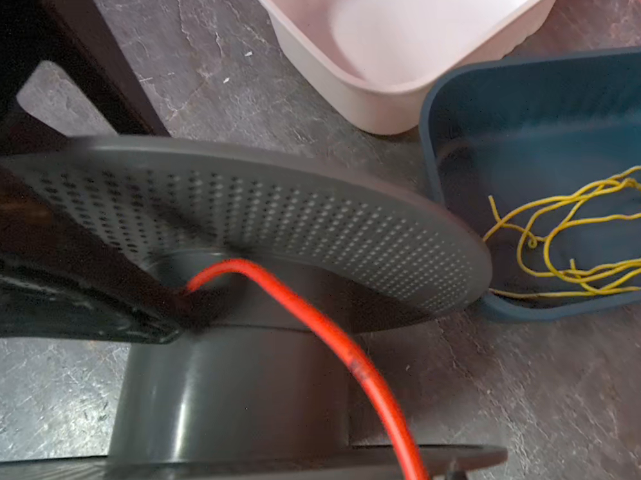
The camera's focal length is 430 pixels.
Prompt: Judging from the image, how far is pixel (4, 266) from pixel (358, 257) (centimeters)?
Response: 8.2 cm

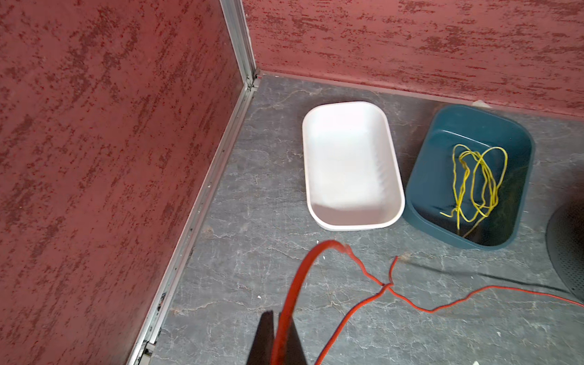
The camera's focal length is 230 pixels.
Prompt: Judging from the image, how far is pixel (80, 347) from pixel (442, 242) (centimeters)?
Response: 61.3 cm

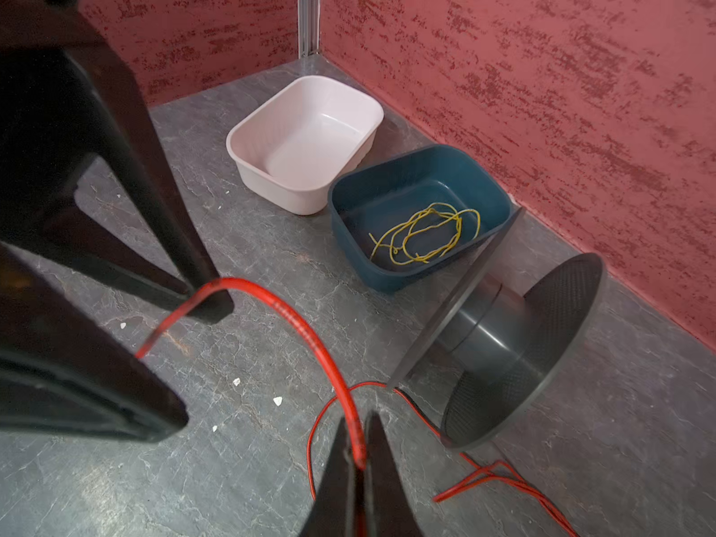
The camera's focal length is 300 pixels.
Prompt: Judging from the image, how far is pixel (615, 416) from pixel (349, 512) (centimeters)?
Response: 44.6 cm

